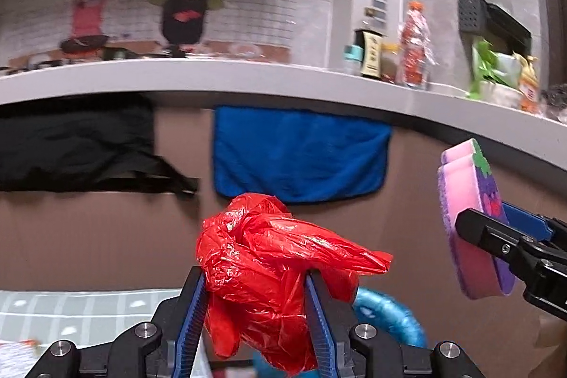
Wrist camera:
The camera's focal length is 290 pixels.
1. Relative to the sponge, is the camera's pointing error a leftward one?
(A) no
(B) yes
B
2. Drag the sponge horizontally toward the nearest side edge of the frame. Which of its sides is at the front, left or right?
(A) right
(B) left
A
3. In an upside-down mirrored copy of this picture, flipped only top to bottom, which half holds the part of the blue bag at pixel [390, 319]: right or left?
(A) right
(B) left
A
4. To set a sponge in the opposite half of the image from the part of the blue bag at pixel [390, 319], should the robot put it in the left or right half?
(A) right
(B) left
B
